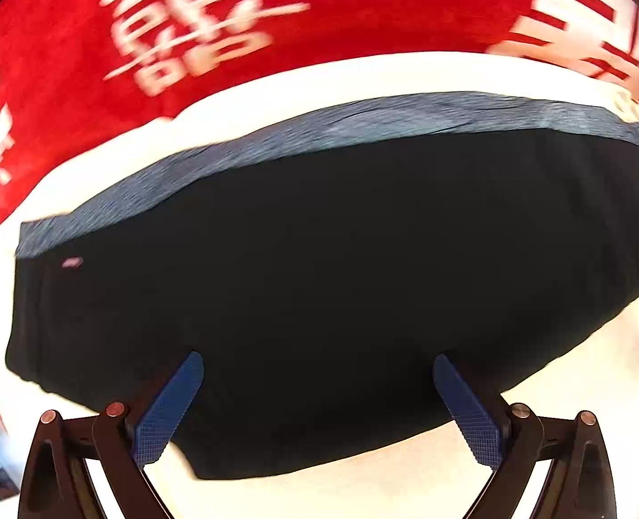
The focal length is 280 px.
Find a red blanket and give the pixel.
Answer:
(67, 112)

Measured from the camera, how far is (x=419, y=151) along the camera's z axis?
159mm

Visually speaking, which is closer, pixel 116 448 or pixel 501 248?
pixel 116 448

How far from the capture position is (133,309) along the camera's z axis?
0.15 m

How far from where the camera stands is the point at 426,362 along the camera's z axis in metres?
0.12

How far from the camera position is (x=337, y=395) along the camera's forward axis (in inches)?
4.77

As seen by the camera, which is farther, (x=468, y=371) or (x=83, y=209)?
(x=83, y=209)

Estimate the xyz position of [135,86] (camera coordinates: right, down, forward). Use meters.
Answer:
(-0.184, -0.176, 0.191)

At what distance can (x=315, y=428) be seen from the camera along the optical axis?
0.12 m

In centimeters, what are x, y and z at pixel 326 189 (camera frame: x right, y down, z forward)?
(0.4, -4.1, 16.0)

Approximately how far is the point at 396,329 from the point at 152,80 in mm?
294

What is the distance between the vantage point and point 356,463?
110 millimetres

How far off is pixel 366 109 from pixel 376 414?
18.2 cm

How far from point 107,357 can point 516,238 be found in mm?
286

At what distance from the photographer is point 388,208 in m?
0.15

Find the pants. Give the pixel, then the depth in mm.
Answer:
(314, 278), 143 mm

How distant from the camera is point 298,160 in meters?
0.17

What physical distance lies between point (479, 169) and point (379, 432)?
0.17 meters

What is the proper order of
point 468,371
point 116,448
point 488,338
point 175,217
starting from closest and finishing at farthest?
point 116,448 < point 468,371 < point 488,338 < point 175,217
